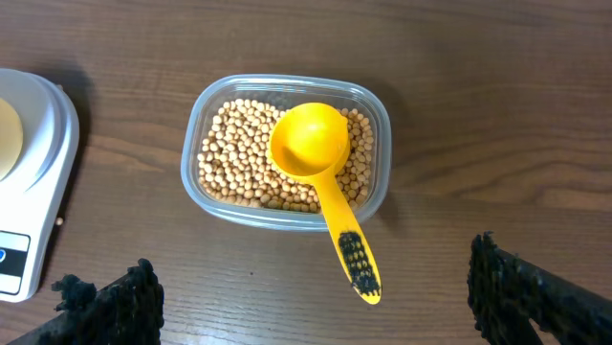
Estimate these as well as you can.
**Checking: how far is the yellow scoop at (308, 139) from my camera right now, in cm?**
Its depth is about 26.4 centimetres.

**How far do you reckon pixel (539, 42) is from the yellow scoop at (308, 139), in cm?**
Somewhere around 27.2 centimetres.

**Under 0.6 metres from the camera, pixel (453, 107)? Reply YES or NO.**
YES

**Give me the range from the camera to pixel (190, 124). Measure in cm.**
Maybe 24.8 centimetres.

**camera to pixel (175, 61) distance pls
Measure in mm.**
About 346 millimetres.

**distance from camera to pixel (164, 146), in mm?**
Somewhere near 323 millimetres.

